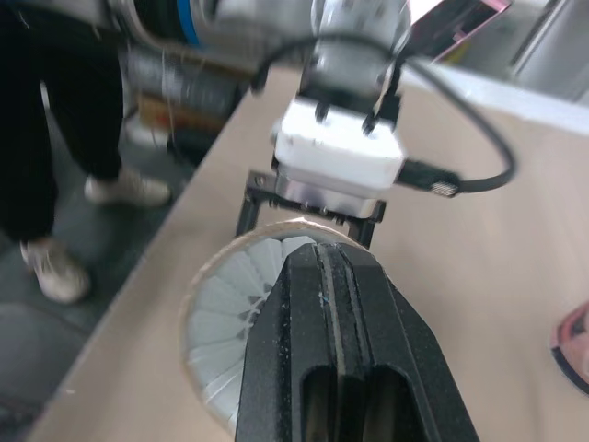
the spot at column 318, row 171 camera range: 14.0 centimeters
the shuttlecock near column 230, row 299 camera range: 11.1 centimeters
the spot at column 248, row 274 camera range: 11.0 centimeters
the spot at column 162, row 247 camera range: 25.9 centimeters
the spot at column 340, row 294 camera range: 6.9 centimeters
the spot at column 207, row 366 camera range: 11.1 centimeters
